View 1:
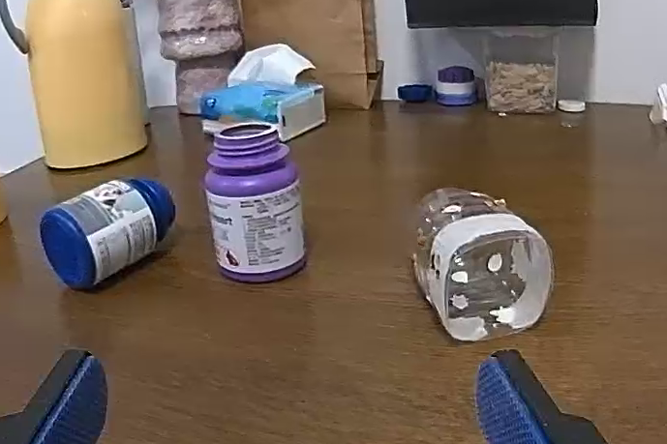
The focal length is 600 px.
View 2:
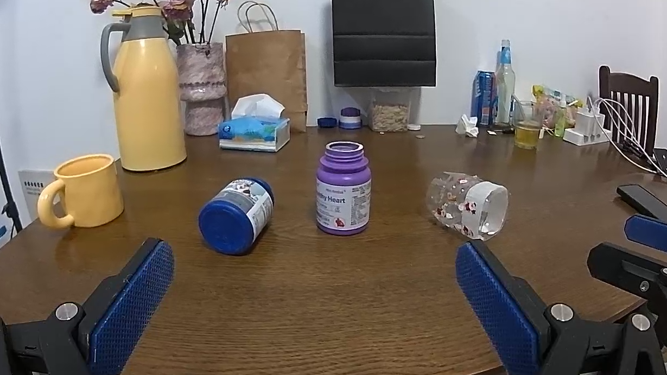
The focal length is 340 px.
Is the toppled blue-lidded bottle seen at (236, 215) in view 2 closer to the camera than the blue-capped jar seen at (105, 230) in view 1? Yes.
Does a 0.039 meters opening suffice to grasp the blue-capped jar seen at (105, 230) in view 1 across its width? No.
